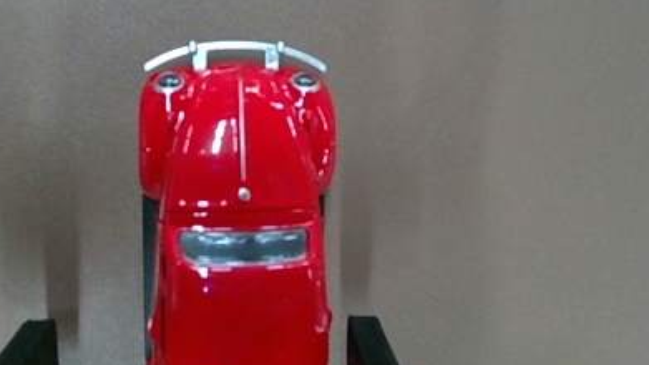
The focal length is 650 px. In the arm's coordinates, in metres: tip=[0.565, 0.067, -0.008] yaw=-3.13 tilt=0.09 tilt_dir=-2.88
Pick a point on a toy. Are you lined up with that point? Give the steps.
Toy: pixel (236, 135)
Where the gripper would land: (203, 343)
Error right in the image ≈ 0.008 m
Error up in the image ≈ 0.057 m
Image right, in the arm's axes = (cos(yaw), sin(yaw)) = (cos(-3.13), sin(-3.13)) = (-1.000, -0.012)
Image up, in the arm's axes = (-sin(yaw), cos(yaw)) = (0.012, -1.000)
Move = error right × image right + error up × image up = 0.008 × (-1.000, -0.012) + 0.057 × (0.012, -1.000) = (-0.007, -0.057) m
Goal = tip + move = (0.565, 0.067) + (-0.007, -0.057) = (0.558, 0.010) m
Length of the move = √((-0.007)² + (-0.057)²) = 0.057 m
Lined up (within 0.02 m)? 0.057 ≥ 0.02, so no
